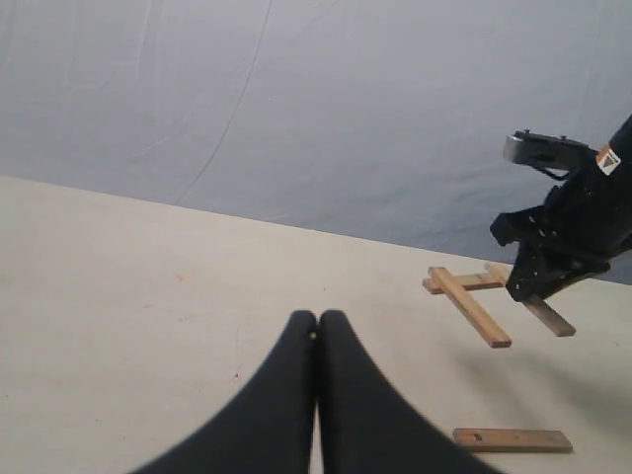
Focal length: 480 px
How far is the surface at column 45, row 158 from where the picture was taken?
=> ~78.4cm
Q: distance between the surface at column 124, row 387 and the surface at column 537, row 292?
=> ~34.9cm
From the surface at column 45, row 158, how far is the surface at column 418, row 203?
=> ~64.1cm
